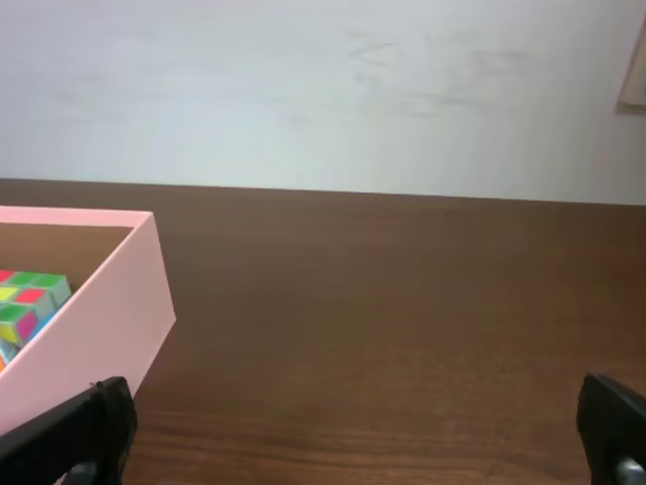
> I want to know how far the point at (283, 174) is from the camera. I need it in cm.
Around 61.8 centimetres
> Which of the point at (228, 131) and the point at (392, 252) is at the greater distance from the camera?
The point at (228, 131)
> Estimate how far from the lens the point at (291, 205) is. I need it in cm.
Around 57.9 centimetres
> the point at (300, 54) further than 20 centimetres from cam
Yes or no?
Yes
> Give the depth of the point at (109, 206) relative to the camera. I need it in cm.
Around 56.9 centimetres
